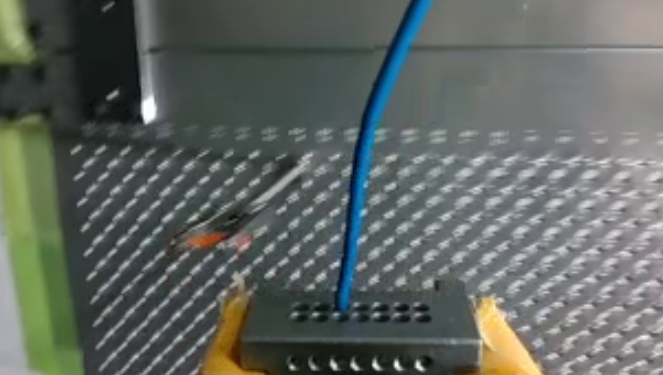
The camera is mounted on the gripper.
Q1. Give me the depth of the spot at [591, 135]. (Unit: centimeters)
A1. In this image, the depth of the spot at [591, 135] is roughly 42.5 centimeters.

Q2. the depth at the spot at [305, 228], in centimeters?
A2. The spot at [305, 228] appears at a camera distance of 48.5 centimeters.

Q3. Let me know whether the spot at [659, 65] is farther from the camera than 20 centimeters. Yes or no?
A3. yes

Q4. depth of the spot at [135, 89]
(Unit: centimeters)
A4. The spot at [135, 89] lies at roughly 48.2 centimeters from the camera.

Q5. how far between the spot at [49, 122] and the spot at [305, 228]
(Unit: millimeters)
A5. The estimated distance from the spot at [305, 228] to the spot at [49, 122] is 208 millimeters.

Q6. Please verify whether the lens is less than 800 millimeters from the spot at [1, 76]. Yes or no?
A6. yes

